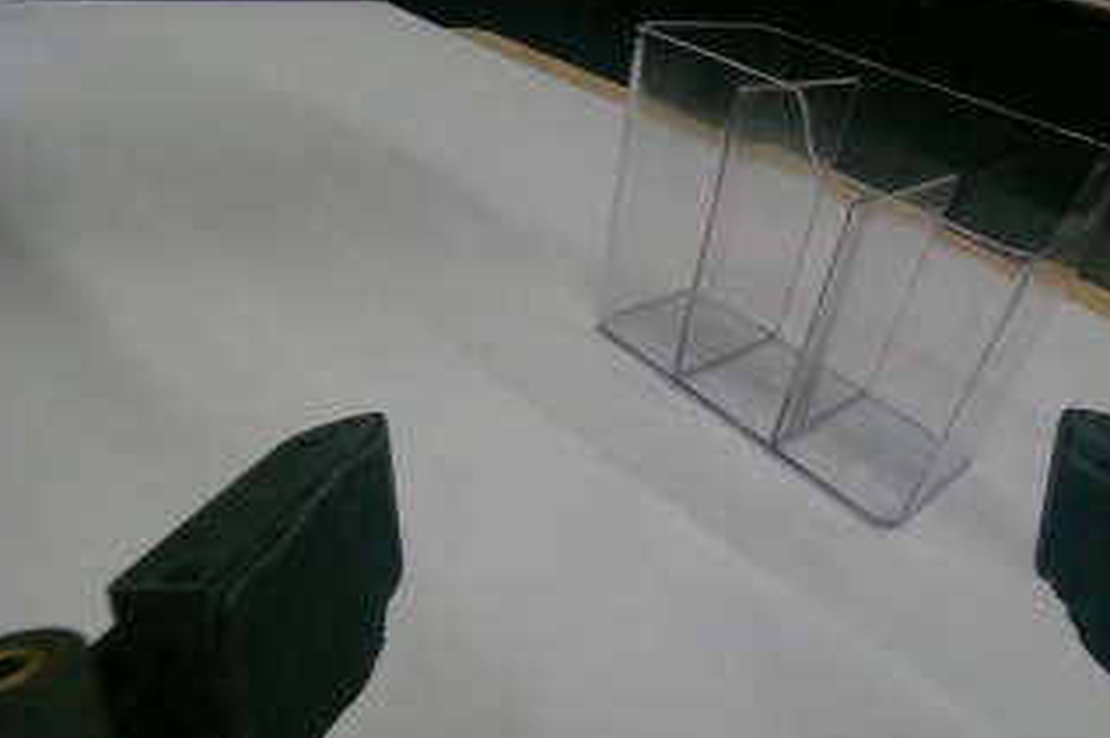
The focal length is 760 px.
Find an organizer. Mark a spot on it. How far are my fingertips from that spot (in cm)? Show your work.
Where the fingertips would meet: at (713, 442), depth ≈ 11.2 cm
Organizer: at (859, 215), depth ≈ 18.3 cm
Ahead = object depth - fingertip depth = 18.3 - 11.2 = 7.1 cm
Right of the fingertips ≈ 4.1 cm
Down from the fingertips ≈ -5.1 cm
Straight-line distance = √(ahead² + right² + down²) = √(7.1² + 4.1² + (-5.1)²) = 9.7 cm
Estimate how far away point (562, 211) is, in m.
0.35
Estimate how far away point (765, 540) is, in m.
0.20
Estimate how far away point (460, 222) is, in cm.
32.7
